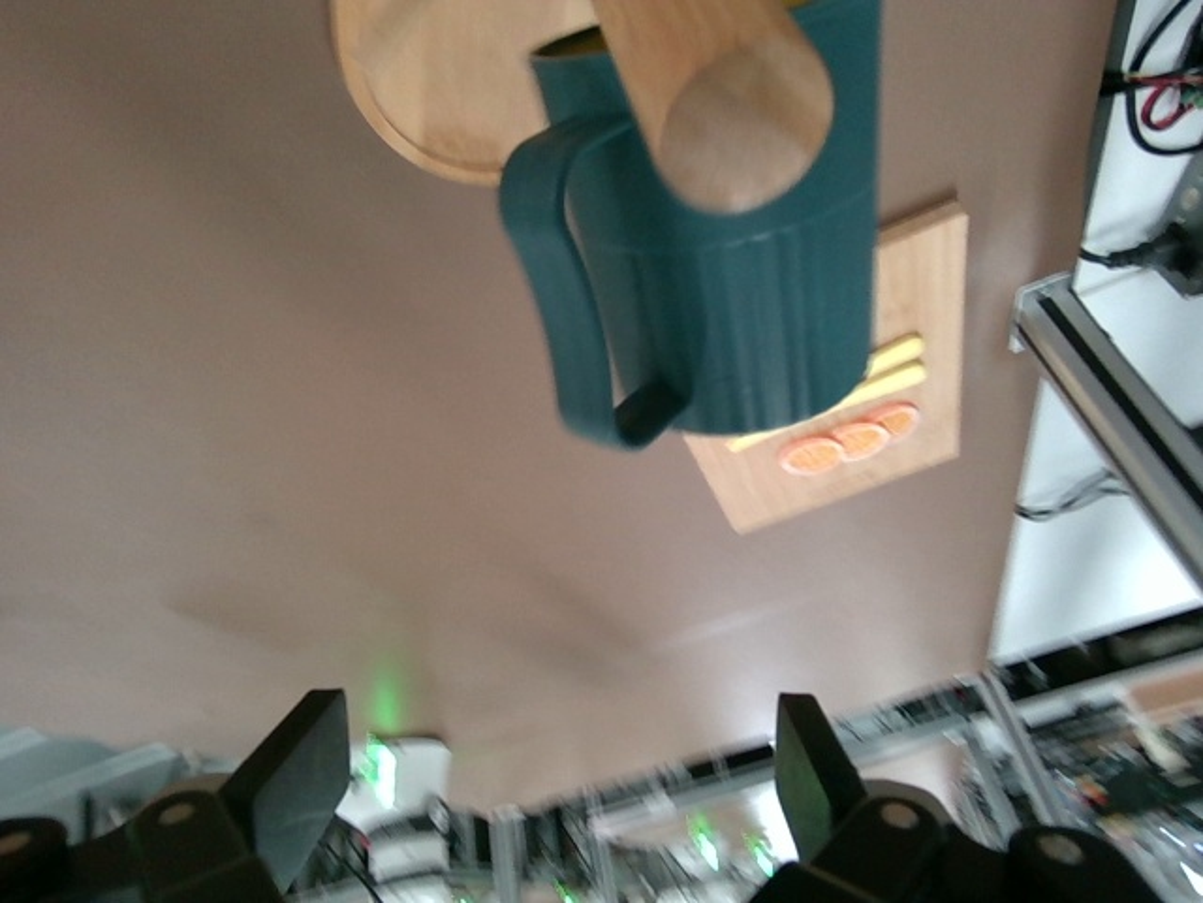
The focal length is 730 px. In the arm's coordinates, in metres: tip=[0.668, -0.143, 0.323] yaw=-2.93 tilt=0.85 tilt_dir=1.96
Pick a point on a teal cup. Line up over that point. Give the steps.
Teal cup: pixel (720, 324)
Going straight down, the gripper lands at: (448, 76)
Error right in the picture ~ 0.049 m
Error up in the picture ~ 0.060 m (as if seen from straight overhead; perspective puts the point's pixel below the landing spot)
Picture right, in the arm's axes = (cos(yaw), sin(yaw)) = (cos(-2.93), sin(-2.93)) = (-0.978, -0.210)
Picture up, in the arm's axes = (-sin(yaw), cos(yaw)) = (0.210, -0.978)
Move = error right * picture right + error up * picture up = 0.049 * (-0.978, -0.210) + 0.060 * (0.210, -0.978) = (-0.035, -0.069) m
New position = tip + move = (0.668, -0.143) + (-0.035, -0.069) = (0.633, -0.212) m
Distance to move = sqrt((-0.035)**2 + (-0.069)**2) = 0.077 m
Lined up before the move (within 0.02 m)? 0.077 >= 0.02, so no
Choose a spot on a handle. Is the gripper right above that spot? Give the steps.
Handle: pixel (724, 79)
Going straight down, the gripper lands at: (448, 76)
Error right in the picture ~ 0.037 m
Error up in the picture ~ 0.121 m
Picture right, in the arm's axes = (cos(yaw), sin(yaw)) = (cos(-2.93), sin(-2.93)) = (-0.978, -0.210)
Picture up, in the arm's axes = (-sin(yaw), cos(yaw)) = (0.210, -0.978)
Move = error right * picture right + error up * picture up = 0.037 * (-0.978, -0.210) + 0.121 * (0.210, -0.978) = (-0.011, -0.126) m
New position = tip + move = (0.668, -0.143) + (-0.011, -0.126) = (0.657, -0.269) m
Distance to move = sqrt((-0.011)**2 + (-0.126)**2) = 0.126 m
Lined up (within 0.02 m)? 0.126 >= 0.02, so no
